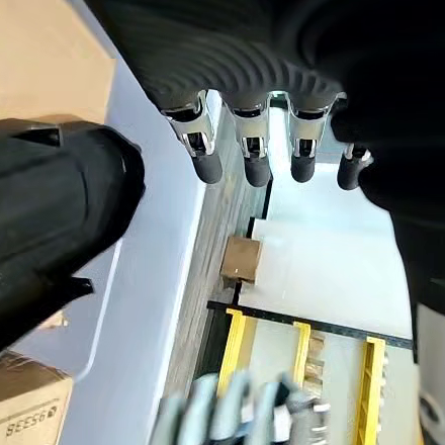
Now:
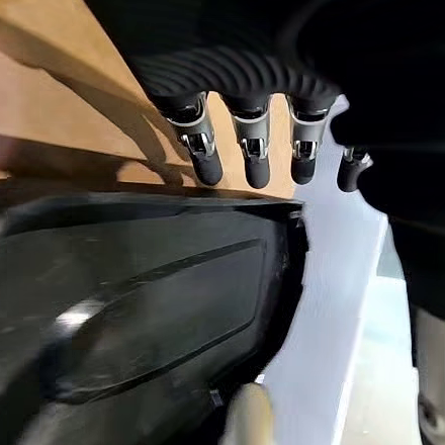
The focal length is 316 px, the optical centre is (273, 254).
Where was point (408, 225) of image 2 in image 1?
on the gripper
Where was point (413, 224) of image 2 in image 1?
on the gripper
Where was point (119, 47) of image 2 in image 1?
on the gripper
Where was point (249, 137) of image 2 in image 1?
on the gripper
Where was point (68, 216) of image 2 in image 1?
out of view
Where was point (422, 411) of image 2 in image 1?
on the gripper
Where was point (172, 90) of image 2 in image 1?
on the gripper
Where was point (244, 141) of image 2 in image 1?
on the gripper
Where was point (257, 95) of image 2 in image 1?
on the gripper
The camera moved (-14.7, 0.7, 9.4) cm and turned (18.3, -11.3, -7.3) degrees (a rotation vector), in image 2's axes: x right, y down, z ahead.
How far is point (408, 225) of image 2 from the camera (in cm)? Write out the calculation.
Match in image 1: it moves with the camera, so can't triangulate
Estimated depth ≈ 6.3 cm
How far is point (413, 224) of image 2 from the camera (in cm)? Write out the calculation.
Match in image 1: it moves with the camera, so can't triangulate
Estimated depth ≈ 6.1 cm
